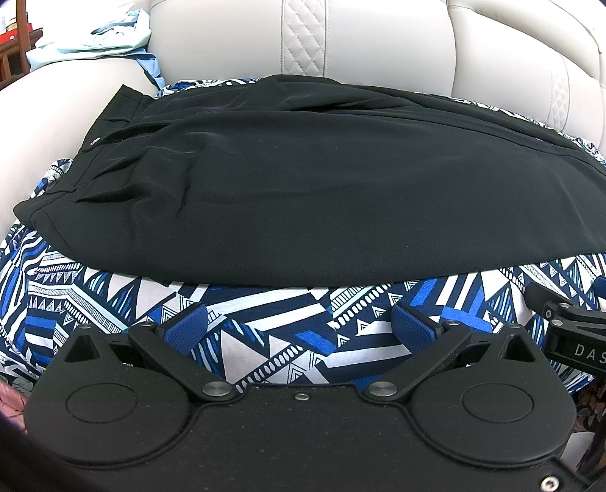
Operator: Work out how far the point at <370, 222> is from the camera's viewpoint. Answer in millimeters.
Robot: 181
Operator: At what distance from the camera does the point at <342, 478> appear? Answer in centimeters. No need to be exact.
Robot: 3
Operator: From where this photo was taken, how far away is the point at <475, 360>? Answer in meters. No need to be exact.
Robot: 0.08
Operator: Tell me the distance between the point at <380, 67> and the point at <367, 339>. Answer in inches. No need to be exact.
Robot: 20
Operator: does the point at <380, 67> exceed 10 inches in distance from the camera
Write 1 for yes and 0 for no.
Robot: 1
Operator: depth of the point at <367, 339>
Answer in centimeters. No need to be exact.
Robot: 14
